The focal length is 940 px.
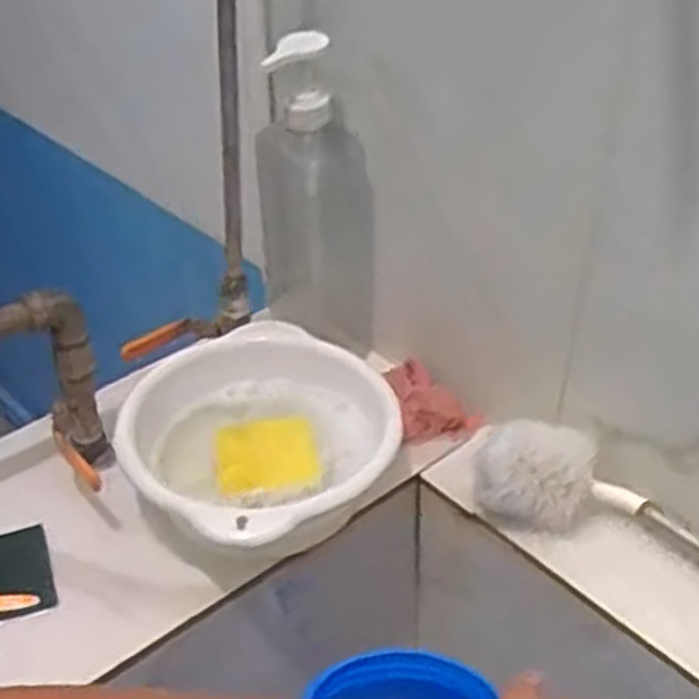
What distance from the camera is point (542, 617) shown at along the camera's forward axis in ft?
2.324

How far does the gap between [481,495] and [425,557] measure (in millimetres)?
107

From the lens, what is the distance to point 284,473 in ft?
2.269

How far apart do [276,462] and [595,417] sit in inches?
9.14

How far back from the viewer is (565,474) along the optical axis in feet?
2.199

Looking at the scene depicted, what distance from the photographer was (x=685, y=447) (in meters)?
0.647

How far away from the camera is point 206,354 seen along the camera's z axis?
760 mm

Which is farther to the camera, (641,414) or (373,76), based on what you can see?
(373,76)

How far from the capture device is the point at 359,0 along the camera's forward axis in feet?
2.264

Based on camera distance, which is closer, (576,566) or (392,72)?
(576,566)

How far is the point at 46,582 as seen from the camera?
0.635 m

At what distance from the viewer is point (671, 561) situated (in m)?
0.671

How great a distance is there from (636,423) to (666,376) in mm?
43

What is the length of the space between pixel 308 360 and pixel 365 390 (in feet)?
0.179

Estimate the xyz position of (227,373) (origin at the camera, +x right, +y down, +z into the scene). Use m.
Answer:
(-0.100, 0.020, 0.760)

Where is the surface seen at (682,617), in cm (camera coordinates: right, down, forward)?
(22.3, 18.1, 64.1)

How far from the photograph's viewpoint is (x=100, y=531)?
0.686 meters

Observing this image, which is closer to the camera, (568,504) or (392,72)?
(568,504)

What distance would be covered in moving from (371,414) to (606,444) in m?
0.173

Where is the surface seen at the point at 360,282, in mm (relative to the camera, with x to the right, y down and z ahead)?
(8, -57, 841)
